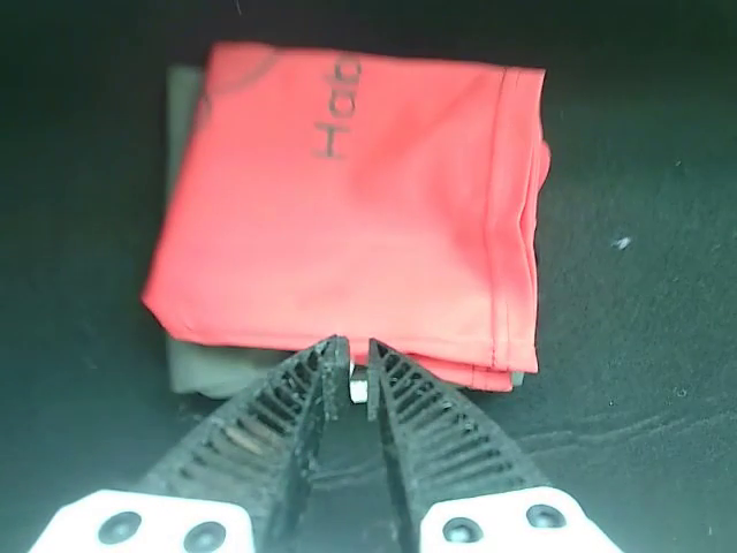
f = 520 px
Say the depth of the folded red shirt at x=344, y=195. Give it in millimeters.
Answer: about 238 millimeters
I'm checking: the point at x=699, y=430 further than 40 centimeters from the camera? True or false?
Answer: false
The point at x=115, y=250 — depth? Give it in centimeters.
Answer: about 25.9 centimeters
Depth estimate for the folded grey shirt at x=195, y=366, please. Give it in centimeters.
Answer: about 22.2 centimeters
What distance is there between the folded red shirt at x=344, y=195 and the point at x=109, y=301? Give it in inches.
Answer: about 5.0 inches
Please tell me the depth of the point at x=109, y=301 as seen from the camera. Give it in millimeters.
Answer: about 255 millimeters
